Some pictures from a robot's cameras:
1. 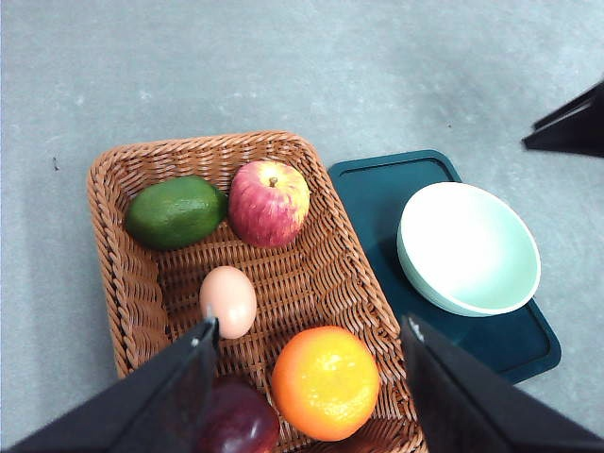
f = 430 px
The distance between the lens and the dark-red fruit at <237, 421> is 26.9 centimeters.
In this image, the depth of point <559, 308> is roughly 46.5 centimeters.
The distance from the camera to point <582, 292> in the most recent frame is 48.3 centimeters.
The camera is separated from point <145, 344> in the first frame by 30.3 centimeters.
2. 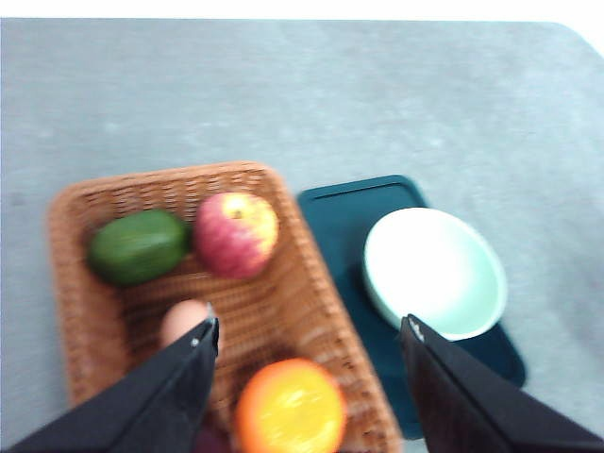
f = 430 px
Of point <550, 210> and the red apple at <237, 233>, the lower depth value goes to the red apple at <237, 233>.
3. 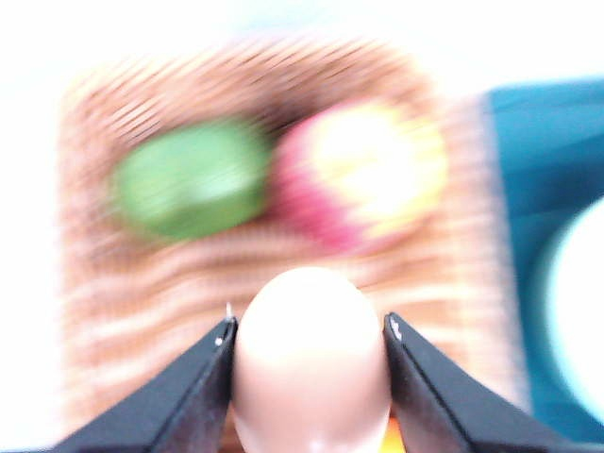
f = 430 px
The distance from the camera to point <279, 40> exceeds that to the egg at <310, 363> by 10.7 centimeters.
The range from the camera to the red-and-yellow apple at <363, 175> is 18.5 centimeters.
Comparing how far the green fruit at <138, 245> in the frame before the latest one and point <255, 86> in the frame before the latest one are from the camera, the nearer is the green fruit at <138, 245> in the frame before the latest one.
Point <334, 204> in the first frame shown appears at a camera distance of 38.6 centimeters.
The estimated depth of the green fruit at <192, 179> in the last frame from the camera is 19.7 centimeters.
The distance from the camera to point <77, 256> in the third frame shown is 19.2 centimeters.
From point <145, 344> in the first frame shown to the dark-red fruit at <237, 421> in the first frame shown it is 8.8 centimeters.
